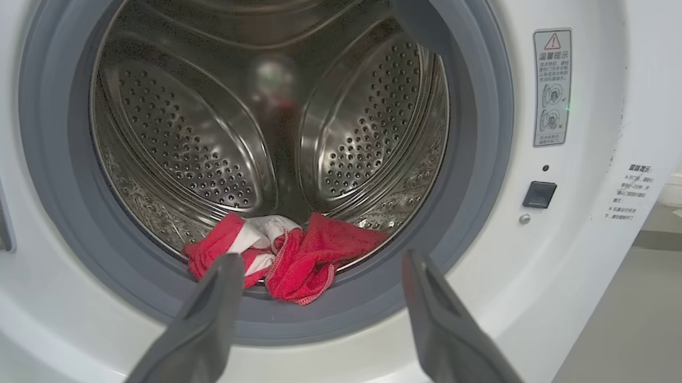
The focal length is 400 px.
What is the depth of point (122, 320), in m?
0.334
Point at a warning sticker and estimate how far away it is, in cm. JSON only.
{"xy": [553, 58], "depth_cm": 27.0}
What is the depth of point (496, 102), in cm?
27.9
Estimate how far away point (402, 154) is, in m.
0.610
